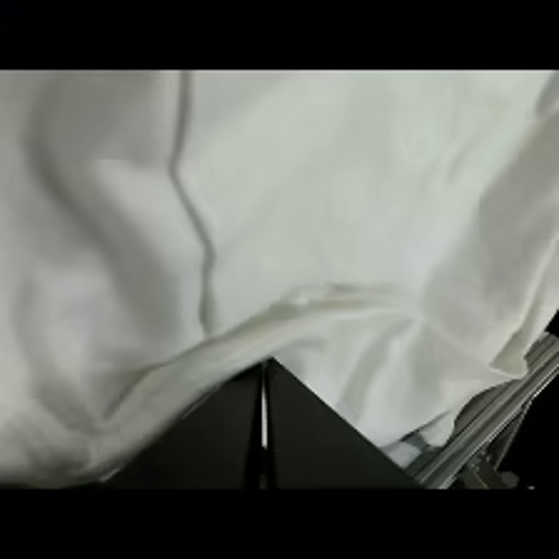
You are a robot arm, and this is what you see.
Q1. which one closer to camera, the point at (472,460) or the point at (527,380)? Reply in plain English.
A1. Looks like the point at (472,460).

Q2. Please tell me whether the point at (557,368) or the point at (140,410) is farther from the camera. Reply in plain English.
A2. The point at (557,368) is the more distant one.

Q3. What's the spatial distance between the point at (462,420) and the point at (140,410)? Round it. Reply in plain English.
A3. roughly 45 centimeters

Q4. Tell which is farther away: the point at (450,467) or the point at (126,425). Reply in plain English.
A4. The point at (450,467), by depth.

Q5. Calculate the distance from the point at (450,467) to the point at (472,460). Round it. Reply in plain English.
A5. Straight line: 3 centimeters.

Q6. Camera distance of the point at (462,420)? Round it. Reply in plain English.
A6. About 52 centimeters from the camera.

